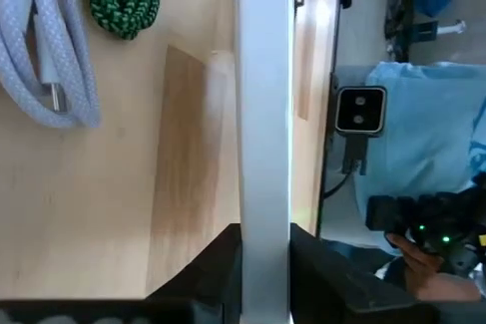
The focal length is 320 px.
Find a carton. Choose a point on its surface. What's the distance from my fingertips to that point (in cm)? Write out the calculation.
Where the fingertips would meet: pixel (265, 239), depth ≈ 11.0 cm
Carton: pixel (262, 159), depth ≈ 8.6 cm
Ahead = object depth - fingertip depth = 8.6 - 11.0 = -2.4 cm
Right of the fingertips ≈ -0.3 cm
Down from the fingertips ≈ -2.5 cm
Distance = √(ahead² + right² + down²) = √((-2.4)² + (-0.3)² + (-2.5)²) = 3.5 cm
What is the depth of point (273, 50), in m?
0.081
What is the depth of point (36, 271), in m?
0.096
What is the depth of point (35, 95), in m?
0.077
